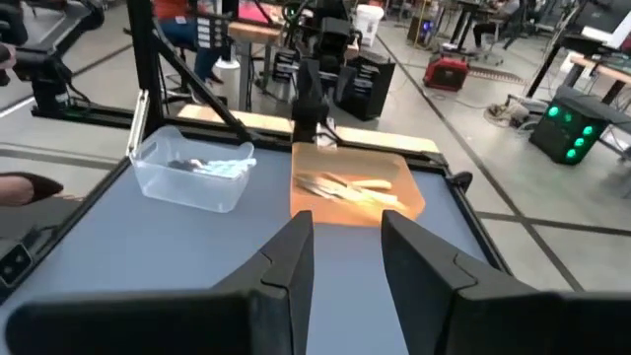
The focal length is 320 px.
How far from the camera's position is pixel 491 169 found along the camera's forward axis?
274.5 cm

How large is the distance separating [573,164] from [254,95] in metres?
3.137

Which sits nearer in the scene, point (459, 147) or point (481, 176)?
point (481, 176)

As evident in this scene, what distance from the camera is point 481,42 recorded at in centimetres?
523.2

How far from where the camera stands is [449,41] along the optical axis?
5.368m

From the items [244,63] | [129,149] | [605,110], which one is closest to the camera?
[129,149]

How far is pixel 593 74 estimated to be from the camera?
3.180 m

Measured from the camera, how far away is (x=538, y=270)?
1.792m

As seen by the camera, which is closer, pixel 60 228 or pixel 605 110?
pixel 60 228

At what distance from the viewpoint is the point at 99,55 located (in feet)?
11.287

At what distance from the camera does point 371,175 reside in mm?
744

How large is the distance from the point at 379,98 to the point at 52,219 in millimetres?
2845

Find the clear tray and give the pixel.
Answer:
(192, 170)

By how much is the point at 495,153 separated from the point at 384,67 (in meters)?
1.344

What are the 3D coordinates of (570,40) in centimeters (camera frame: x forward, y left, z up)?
(334.7, -270.2, 141.9)

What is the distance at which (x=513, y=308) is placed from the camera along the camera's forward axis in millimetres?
44

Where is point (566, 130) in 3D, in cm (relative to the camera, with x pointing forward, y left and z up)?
(301.3, -239.5, 42.7)

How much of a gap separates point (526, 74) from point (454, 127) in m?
2.548
